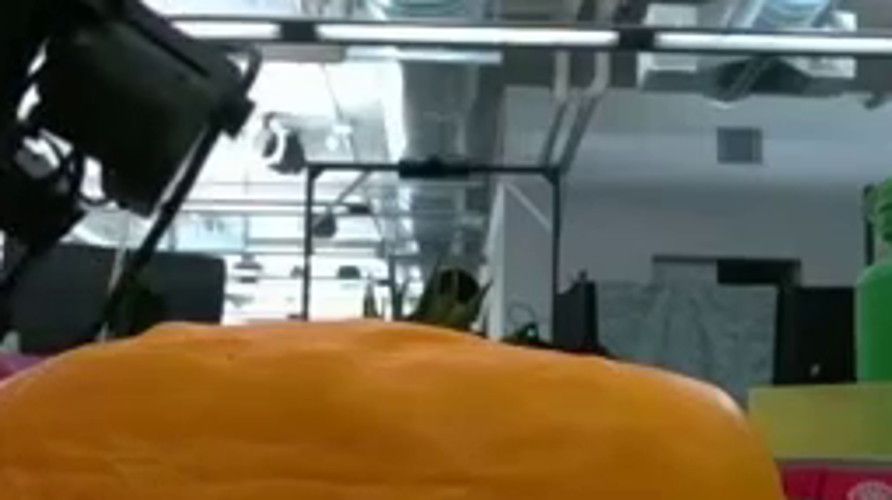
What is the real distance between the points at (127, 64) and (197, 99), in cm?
3.0
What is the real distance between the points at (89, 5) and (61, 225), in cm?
10.6
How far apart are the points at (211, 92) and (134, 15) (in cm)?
4.8
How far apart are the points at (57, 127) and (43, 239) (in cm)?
8.3
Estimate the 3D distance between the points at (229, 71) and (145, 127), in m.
0.051
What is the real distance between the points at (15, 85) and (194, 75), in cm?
7.5
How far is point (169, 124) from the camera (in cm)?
45.8
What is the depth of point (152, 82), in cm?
45.7
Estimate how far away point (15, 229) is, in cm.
51.8
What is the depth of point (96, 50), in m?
0.451
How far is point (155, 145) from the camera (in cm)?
45.9
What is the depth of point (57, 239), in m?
0.535
